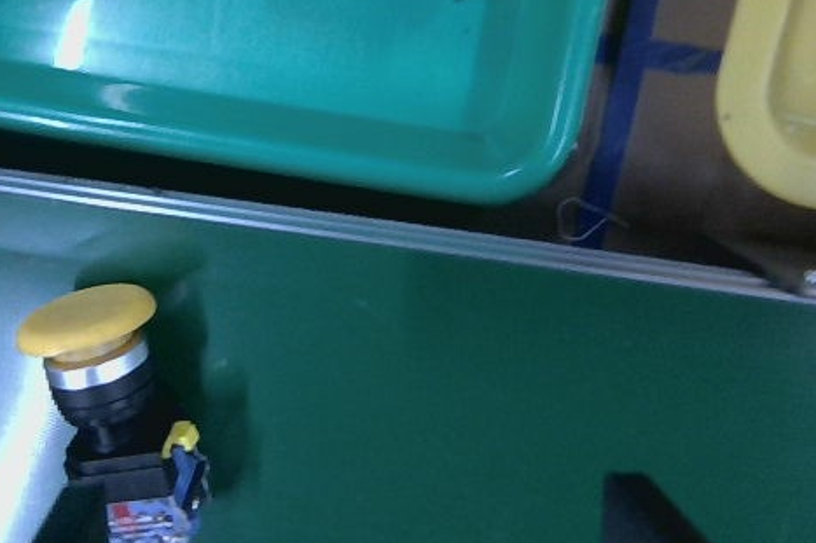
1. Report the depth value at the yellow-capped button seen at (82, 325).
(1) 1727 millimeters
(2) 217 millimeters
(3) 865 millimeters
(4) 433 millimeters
(2)
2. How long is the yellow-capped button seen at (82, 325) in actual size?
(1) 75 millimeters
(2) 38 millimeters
(2)
